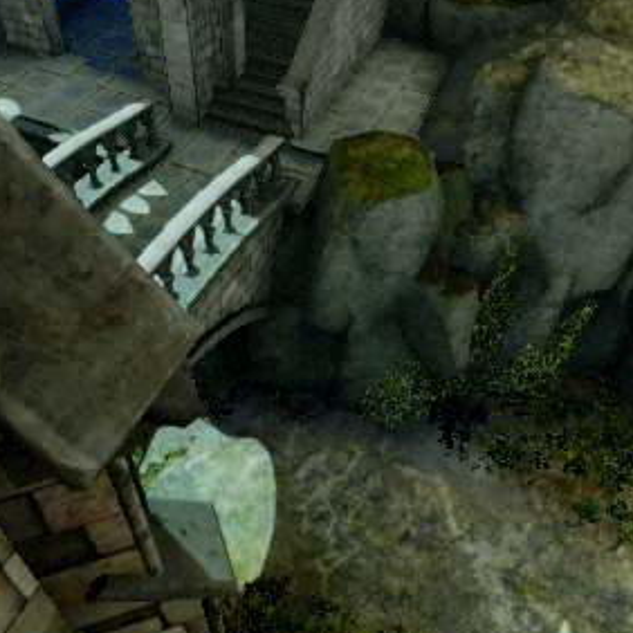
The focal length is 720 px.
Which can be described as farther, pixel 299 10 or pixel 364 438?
pixel 364 438

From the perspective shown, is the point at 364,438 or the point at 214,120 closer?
the point at 214,120

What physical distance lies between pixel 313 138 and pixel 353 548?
9334mm

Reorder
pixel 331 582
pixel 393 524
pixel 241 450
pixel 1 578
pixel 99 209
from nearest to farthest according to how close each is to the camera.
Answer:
pixel 1 578 → pixel 99 209 → pixel 331 582 → pixel 393 524 → pixel 241 450

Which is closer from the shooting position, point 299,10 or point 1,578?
point 1,578

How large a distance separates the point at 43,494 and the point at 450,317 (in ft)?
44.0

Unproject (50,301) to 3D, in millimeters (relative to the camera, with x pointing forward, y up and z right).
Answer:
(2629, 55, -1000)

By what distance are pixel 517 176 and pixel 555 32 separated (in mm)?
4707

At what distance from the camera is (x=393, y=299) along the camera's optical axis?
16.2 metres

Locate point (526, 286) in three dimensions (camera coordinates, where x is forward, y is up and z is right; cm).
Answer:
(1722, 72, 488)

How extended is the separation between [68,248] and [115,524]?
1.72 meters

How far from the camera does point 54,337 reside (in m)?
2.61

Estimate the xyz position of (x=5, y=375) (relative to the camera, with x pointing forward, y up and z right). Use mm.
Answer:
(2458, -208, -1094)

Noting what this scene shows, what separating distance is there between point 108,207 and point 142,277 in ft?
39.6

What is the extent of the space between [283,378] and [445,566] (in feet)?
18.9

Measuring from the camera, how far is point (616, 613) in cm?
1589

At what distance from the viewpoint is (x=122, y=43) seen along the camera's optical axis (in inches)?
754

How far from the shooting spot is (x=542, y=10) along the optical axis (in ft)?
60.2

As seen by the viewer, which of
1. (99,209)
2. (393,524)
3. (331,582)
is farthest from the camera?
(393,524)

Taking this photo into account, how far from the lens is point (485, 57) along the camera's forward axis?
17.5 meters

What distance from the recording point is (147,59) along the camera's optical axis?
17327 mm

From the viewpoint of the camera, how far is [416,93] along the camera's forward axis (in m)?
17.6

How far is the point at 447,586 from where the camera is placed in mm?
15967
